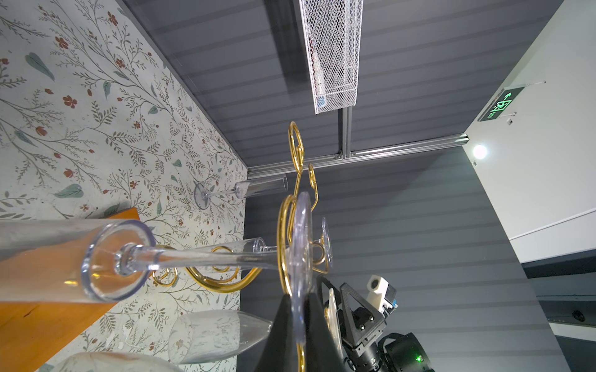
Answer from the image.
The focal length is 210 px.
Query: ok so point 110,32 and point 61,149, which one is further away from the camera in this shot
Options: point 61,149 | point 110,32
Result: point 110,32
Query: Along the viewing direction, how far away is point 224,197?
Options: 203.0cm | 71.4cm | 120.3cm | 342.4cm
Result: 71.4cm
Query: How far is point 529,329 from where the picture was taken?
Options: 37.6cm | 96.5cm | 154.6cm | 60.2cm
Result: 60.2cm
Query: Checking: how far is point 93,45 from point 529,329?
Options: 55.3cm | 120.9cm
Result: 120.9cm
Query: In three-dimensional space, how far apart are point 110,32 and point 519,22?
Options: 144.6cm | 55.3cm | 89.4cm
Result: 89.4cm
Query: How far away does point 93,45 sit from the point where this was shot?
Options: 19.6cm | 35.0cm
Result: 35.0cm
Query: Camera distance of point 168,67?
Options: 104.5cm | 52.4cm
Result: 52.4cm
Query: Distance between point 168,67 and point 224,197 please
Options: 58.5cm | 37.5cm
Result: 37.5cm
